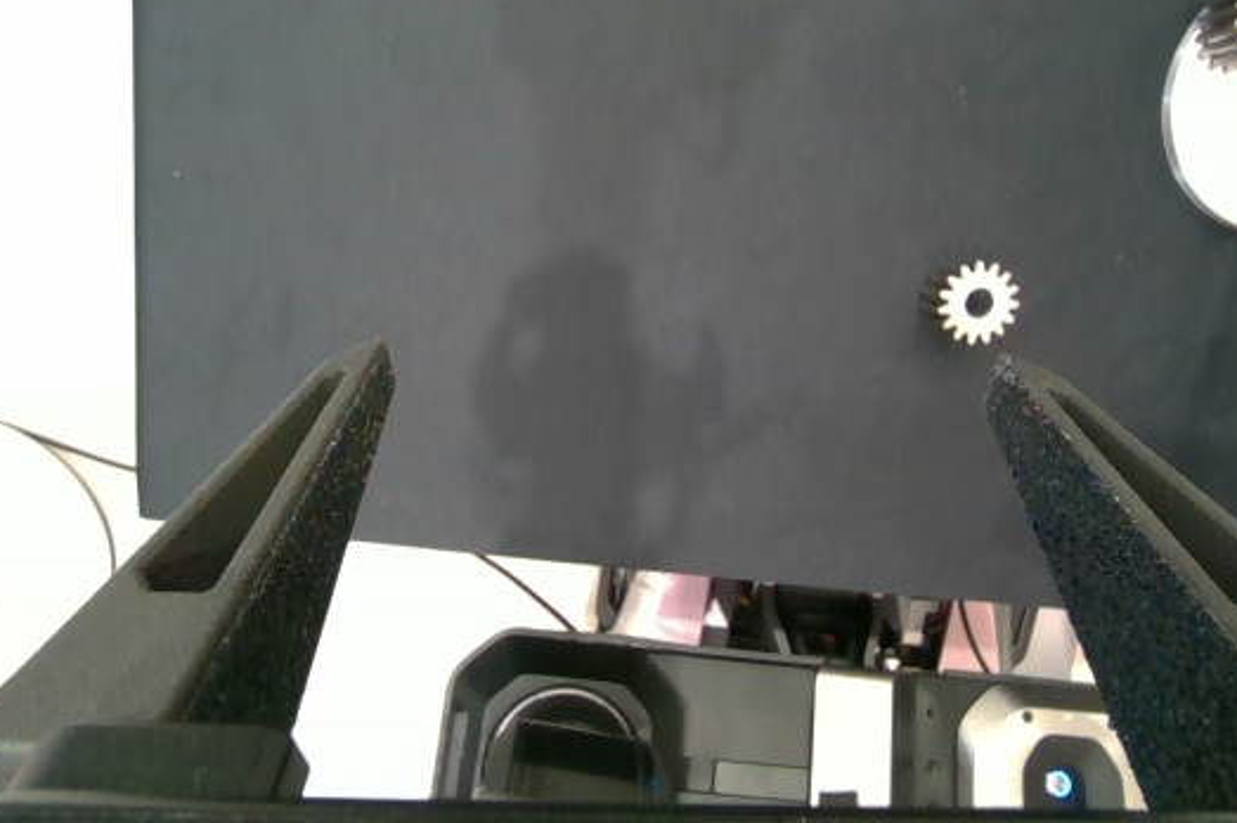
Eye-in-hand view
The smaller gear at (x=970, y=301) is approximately 4.0 centimeters in width.
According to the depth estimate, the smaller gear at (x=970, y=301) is 39.9 centimeters from the camera.
